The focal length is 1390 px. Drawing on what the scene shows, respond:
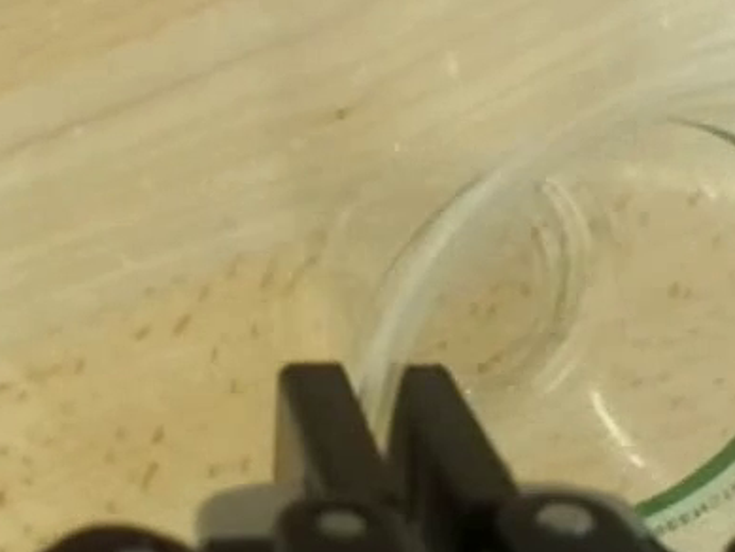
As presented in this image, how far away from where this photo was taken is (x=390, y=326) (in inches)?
10.29

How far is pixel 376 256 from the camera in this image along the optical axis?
0.264 m

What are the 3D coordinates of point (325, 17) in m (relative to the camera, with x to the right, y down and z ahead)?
(-0.008, -0.046, 0.255)

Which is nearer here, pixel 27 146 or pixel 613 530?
pixel 613 530

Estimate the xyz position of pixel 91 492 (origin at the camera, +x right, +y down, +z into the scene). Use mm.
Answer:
(-53, 41, 260)

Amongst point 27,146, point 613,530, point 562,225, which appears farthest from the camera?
point 562,225

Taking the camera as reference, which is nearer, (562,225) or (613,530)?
(613,530)

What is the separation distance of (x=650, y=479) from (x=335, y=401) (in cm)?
14.2

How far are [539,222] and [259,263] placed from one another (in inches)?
2.09

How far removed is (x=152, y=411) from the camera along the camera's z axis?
26.0 cm

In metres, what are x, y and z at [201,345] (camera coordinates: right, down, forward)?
(-0.031, 0.013, 0.260)

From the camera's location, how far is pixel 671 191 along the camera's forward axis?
275 millimetres

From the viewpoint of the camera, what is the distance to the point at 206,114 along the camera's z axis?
0.253 m

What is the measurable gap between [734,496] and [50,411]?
0.139m

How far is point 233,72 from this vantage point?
9.97 inches

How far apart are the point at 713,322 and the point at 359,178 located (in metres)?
0.076

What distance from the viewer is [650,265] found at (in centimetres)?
27.7

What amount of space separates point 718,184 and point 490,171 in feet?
0.145

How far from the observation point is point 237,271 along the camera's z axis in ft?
0.850

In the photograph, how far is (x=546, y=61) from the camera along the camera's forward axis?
0.872 ft

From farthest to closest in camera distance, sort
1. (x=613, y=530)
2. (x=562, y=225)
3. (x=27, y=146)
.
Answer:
(x=562, y=225) → (x=27, y=146) → (x=613, y=530)

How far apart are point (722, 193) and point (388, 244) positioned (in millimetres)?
64
